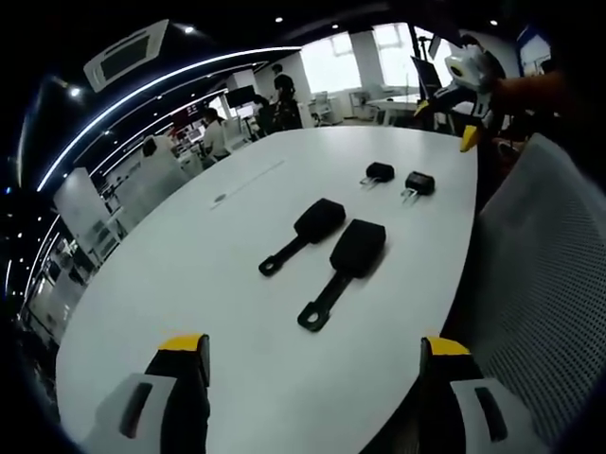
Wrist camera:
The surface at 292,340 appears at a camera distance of 7.6 inches.
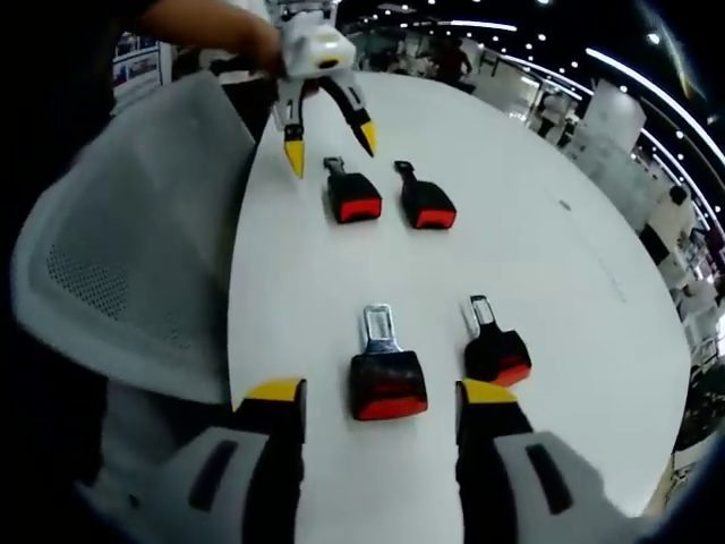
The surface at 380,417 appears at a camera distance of 5.5 inches.
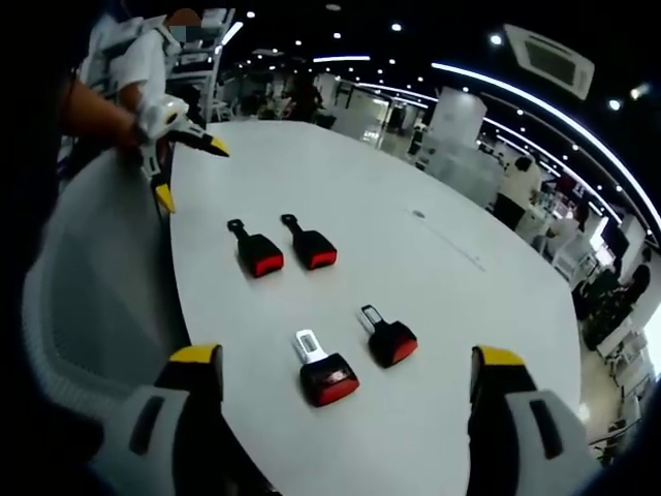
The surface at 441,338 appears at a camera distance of 11.2 inches.
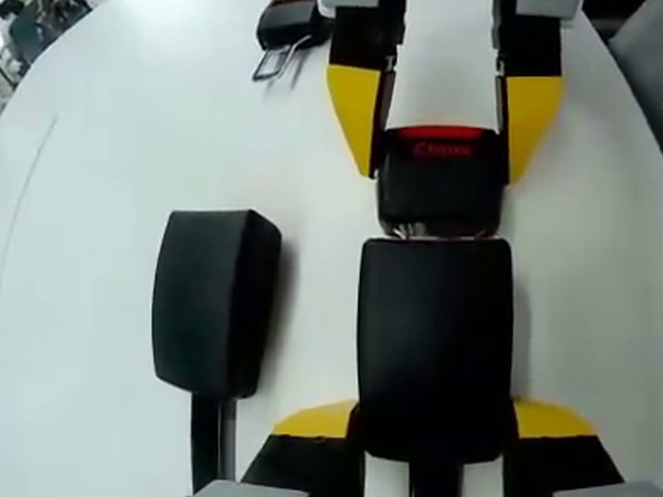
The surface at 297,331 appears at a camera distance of 5.7 inches.
